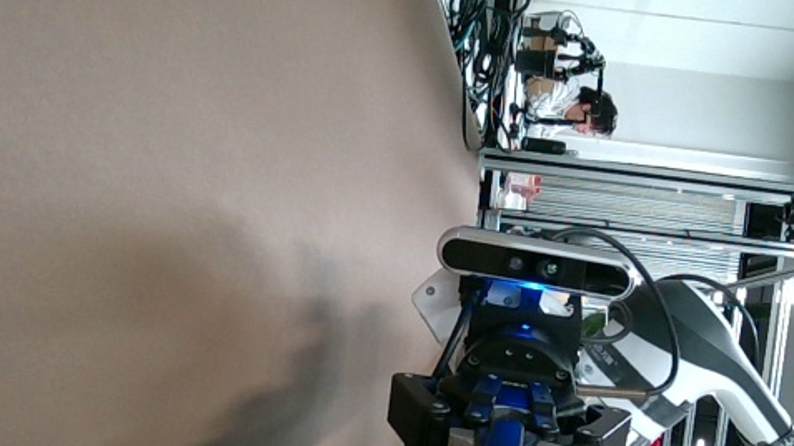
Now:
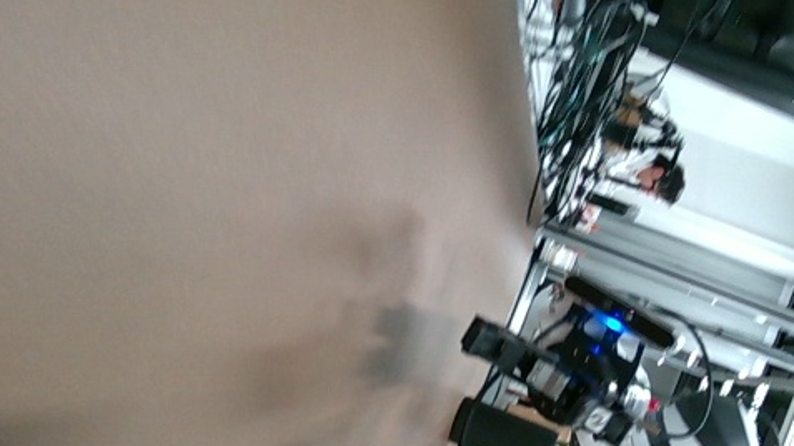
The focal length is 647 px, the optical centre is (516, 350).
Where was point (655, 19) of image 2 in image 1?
out of view
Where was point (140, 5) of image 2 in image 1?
out of view
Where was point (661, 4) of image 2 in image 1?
out of view
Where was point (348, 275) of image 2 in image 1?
[260, 116]
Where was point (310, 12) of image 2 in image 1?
out of view
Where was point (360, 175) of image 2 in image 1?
out of view
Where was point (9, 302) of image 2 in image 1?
out of view
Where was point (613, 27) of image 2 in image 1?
out of view
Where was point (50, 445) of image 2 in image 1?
out of view
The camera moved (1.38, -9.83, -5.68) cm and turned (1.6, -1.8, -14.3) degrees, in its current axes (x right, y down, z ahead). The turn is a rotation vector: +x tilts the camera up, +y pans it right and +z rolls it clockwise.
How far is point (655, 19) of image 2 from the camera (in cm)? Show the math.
Match in image 1: out of view, so can't triangulate
Depth by eye ≈ 99.8 cm
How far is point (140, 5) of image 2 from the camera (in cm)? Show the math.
Match in image 1: out of view, so can't triangulate
Depth by eye ≈ 17.8 cm
